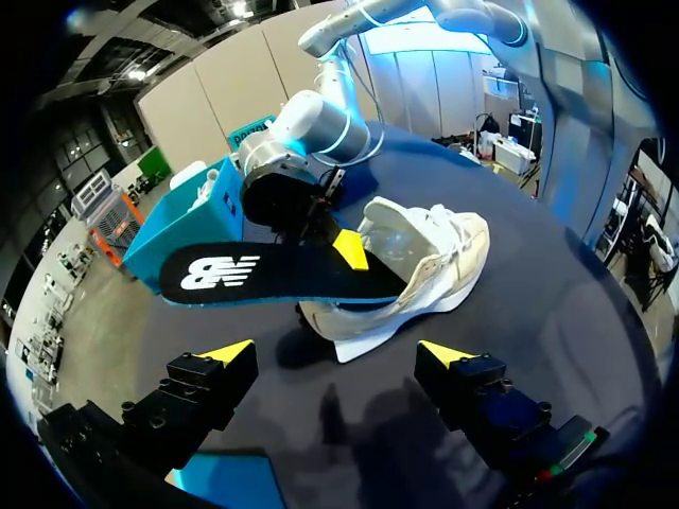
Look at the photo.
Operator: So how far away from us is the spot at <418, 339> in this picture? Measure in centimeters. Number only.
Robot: 25.0
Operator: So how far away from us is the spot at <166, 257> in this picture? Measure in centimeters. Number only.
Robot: 40.2
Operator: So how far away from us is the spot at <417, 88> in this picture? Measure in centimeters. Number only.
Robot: 172.7
